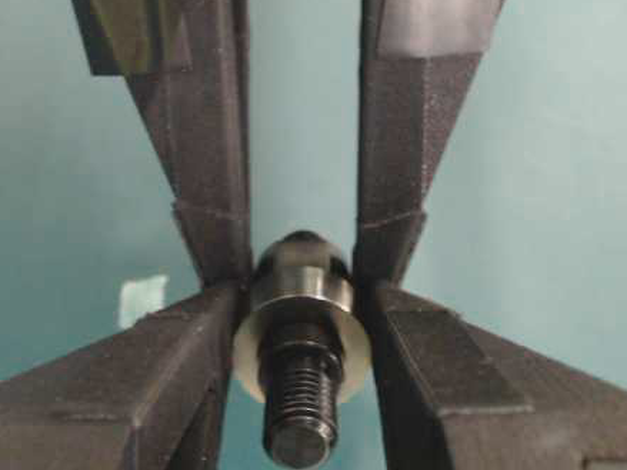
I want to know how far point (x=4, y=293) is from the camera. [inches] 9.2 in
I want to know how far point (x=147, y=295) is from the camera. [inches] 9.4 in
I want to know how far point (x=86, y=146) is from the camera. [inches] 10.2 in
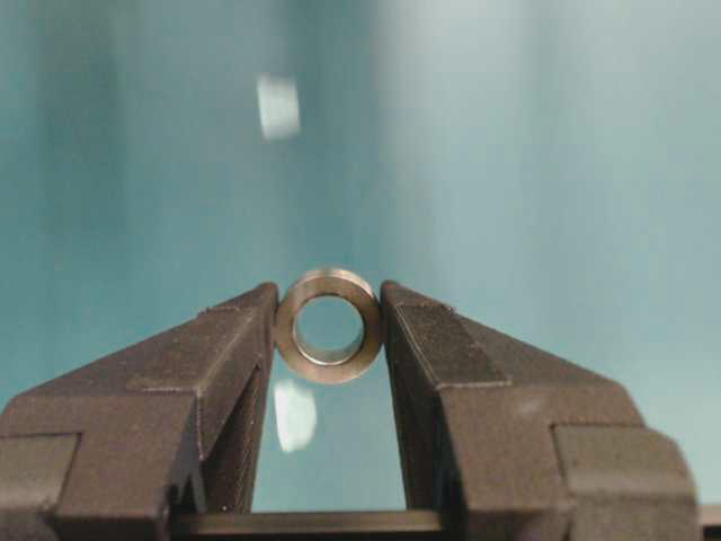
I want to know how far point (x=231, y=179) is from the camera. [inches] 9.0 in
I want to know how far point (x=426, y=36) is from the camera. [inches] 9.3 in
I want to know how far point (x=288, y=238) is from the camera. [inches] 8.9 in
